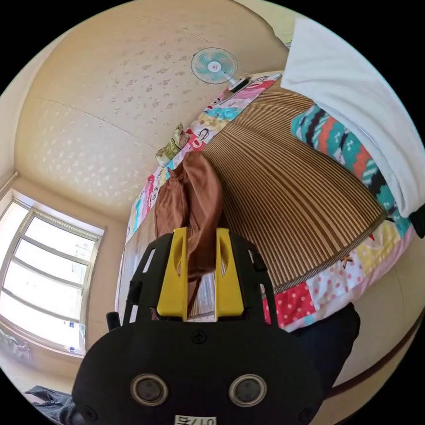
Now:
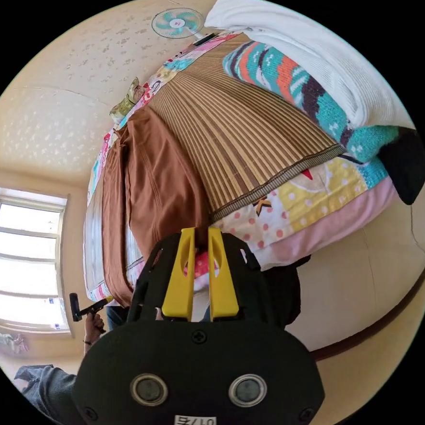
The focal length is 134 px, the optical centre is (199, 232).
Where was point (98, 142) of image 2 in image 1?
[141, 181]
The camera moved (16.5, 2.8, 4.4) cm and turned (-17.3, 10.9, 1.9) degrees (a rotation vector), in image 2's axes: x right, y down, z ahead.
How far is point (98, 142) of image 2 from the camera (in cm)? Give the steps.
In image 1: (141, 181)
Lens distortion: too large to triangulate
Depth ≈ 117.8 cm
